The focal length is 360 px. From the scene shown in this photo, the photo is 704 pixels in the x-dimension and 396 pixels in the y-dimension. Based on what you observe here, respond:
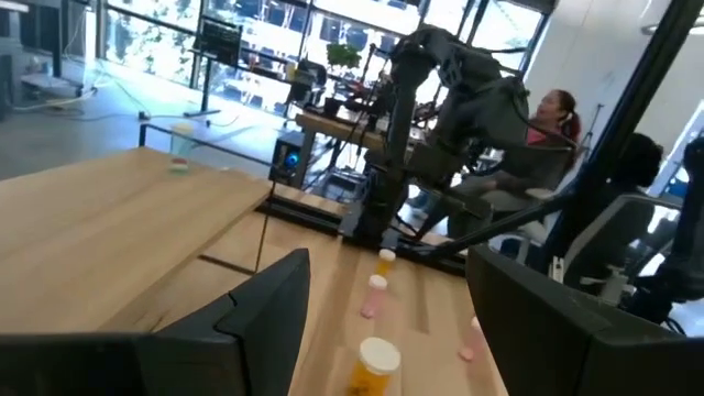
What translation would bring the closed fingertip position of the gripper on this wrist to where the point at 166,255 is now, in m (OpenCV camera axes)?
(-0.172, 0.028, 0.195)

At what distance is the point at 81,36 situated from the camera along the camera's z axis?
12.182 ft

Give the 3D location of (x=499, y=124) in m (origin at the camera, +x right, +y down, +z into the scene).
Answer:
(0.165, -0.088, 0.406)

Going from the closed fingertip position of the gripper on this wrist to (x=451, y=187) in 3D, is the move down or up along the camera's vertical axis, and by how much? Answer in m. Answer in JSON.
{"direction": "up", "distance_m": 0.038}

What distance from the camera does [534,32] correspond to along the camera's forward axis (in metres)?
3.97

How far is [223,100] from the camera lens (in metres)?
4.12

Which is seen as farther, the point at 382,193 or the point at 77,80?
the point at 77,80

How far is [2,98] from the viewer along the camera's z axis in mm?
2656

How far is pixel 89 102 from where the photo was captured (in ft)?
11.75

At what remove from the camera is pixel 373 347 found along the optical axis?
15.35 inches

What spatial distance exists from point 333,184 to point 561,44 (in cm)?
305.2

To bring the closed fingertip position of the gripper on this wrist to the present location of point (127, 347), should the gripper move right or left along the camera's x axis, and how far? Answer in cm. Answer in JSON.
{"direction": "left", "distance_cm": 3.3}

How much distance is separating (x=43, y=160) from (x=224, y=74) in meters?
2.16

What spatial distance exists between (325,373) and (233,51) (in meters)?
3.94

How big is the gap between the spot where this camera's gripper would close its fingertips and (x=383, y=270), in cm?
52.8

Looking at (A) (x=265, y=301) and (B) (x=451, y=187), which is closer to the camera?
(A) (x=265, y=301)

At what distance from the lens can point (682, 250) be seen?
0.68 m

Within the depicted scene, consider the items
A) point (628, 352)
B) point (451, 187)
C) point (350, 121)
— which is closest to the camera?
point (628, 352)

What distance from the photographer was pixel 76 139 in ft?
9.06

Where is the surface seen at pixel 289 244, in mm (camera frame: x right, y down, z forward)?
(-125, 82, 676)

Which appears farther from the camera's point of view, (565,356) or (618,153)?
(618,153)

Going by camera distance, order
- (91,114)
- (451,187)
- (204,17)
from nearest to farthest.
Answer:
(451,187) < (91,114) < (204,17)

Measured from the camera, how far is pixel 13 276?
23.7 cm

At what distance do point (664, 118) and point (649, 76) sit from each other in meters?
4.02

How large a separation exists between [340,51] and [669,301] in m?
2.01

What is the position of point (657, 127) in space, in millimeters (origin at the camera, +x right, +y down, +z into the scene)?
(3072, -757, 3585)

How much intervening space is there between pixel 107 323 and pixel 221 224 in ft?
0.53
